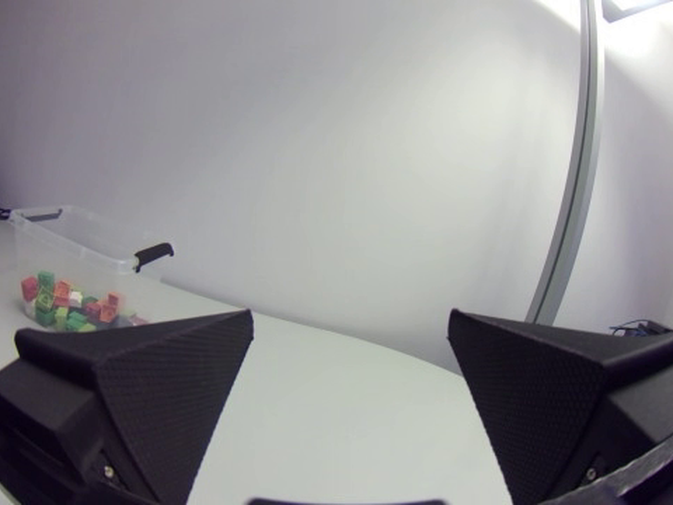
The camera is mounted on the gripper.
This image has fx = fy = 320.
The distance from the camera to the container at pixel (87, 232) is 47.5 cm.
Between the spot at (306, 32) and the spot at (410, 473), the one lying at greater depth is the spot at (306, 32).
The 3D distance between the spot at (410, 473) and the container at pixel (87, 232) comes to 67.6 cm.
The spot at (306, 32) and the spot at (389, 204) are 49.2 cm apart.
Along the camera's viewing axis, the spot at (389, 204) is 76.7 cm out.
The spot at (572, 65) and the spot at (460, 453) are 118.3 cm apart.
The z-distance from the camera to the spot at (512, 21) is 68.7 cm.
